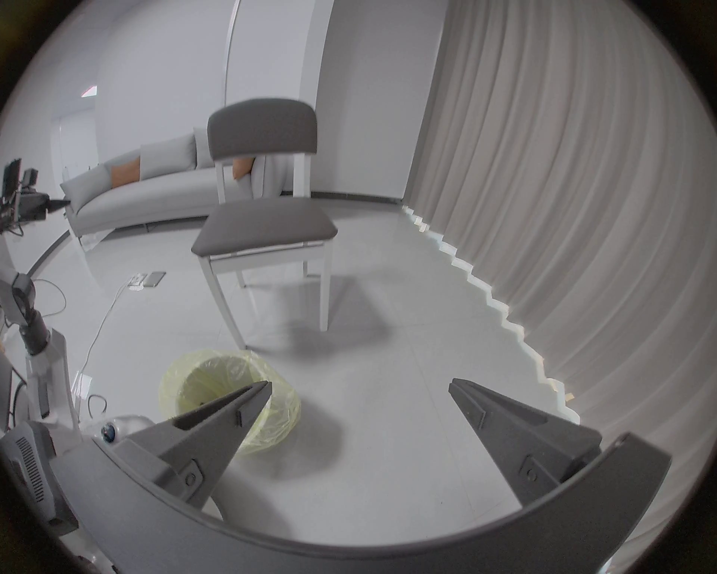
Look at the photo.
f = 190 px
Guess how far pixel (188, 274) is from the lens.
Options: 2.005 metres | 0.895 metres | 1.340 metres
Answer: 0.895 metres
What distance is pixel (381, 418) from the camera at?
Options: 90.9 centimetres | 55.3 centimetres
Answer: 55.3 centimetres
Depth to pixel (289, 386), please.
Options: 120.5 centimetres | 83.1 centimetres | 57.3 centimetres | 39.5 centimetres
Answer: 39.5 centimetres
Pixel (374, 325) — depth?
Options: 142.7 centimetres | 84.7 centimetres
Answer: 84.7 centimetres
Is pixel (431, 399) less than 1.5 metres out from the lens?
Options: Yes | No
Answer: Yes
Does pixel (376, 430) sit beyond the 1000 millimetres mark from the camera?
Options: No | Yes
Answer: No
